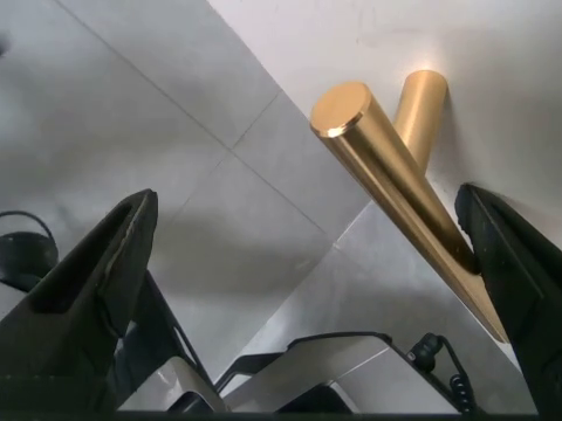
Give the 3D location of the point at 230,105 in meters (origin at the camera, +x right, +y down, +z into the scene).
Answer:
(-0.087, -0.178, 0.652)

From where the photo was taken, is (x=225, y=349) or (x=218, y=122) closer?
(x=218, y=122)

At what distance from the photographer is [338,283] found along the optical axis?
876mm

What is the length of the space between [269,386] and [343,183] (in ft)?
1.446

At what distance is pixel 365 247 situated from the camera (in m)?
0.874

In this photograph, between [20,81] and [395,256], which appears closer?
[20,81]

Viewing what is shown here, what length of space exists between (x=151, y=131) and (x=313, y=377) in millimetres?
568

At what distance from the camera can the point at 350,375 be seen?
2.489 ft

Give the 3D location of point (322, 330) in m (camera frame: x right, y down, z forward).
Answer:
(0.090, 0.263, 0.847)

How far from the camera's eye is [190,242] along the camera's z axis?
2.429 feet

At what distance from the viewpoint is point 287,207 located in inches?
30.55

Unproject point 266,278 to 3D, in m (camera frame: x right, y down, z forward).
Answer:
(-0.034, 0.154, 0.872)

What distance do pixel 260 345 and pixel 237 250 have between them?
0.969ft

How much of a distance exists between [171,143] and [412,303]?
539 millimetres

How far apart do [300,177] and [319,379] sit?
414 millimetres

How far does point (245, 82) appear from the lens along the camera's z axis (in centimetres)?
64.1

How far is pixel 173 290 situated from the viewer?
2.570 feet

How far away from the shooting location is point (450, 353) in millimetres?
665

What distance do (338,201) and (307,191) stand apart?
95mm

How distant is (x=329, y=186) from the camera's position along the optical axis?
0.794 m

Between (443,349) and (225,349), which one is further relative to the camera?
(225,349)
